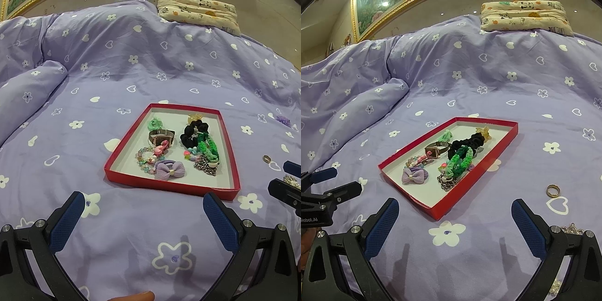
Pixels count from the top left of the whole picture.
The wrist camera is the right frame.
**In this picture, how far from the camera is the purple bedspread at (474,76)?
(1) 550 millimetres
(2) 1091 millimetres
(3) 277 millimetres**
(1) 550 millimetres

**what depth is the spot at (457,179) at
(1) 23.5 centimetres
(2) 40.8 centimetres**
(1) 23.5 centimetres

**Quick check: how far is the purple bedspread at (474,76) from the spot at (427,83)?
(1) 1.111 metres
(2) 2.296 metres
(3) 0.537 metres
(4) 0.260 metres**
(4) 0.260 metres

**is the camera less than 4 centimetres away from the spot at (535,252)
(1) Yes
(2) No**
(2) No

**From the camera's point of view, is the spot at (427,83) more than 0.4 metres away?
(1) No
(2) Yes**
(2) Yes

